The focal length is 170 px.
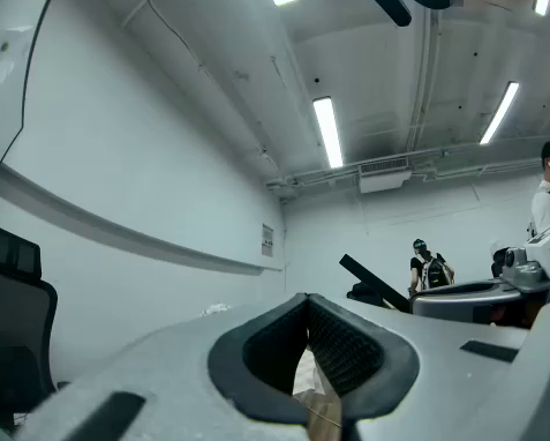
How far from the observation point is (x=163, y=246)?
1.559 m

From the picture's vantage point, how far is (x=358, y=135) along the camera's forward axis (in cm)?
242.7

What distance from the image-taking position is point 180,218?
1.629 metres

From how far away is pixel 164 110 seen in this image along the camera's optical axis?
4.836 ft

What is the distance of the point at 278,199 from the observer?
3.768 metres

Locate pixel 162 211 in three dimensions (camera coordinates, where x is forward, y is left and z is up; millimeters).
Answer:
(1457, 1006, 65)

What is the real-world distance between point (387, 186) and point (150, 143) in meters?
3.562

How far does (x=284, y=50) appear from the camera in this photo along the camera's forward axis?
4.278ft

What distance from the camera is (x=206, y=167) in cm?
201.1

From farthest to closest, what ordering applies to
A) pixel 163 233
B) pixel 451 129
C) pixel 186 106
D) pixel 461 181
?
pixel 461 181 > pixel 451 129 > pixel 186 106 > pixel 163 233

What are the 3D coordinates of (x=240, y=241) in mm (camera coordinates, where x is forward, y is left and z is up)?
(2411, 477, -293)

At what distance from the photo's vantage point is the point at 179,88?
5.294ft

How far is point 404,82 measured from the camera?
1.482 metres

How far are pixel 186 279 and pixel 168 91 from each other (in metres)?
1.980

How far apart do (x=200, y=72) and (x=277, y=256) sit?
3.041m

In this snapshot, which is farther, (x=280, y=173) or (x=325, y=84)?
(x=280, y=173)

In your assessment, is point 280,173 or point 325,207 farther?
point 325,207

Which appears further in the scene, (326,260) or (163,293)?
(326,260)

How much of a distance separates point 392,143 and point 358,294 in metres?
2.634

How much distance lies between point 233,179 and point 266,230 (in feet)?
3.623

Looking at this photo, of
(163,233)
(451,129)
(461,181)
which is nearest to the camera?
(163,233)

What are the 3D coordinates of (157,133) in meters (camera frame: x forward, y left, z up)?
(1.427, 1.143, 0.793)

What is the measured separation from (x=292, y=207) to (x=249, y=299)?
6.908 ft
